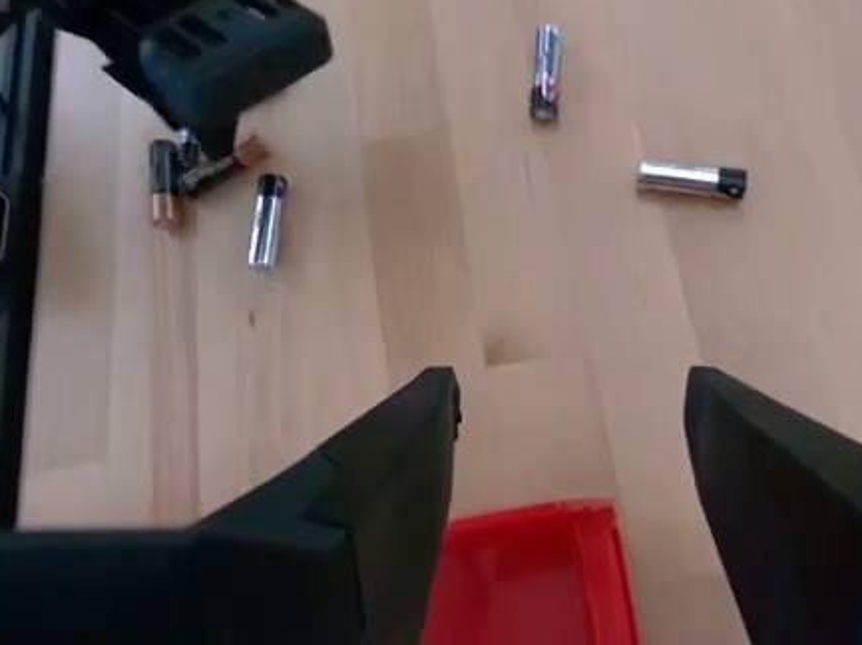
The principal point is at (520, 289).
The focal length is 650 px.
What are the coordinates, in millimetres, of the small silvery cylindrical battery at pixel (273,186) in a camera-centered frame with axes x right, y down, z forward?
(-124, -49, 328)
